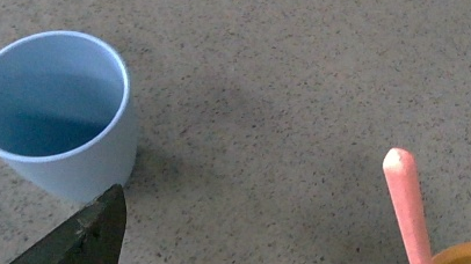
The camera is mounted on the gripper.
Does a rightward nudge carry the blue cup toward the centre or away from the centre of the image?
toward the centre
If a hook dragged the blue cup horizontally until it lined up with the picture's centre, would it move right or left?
right
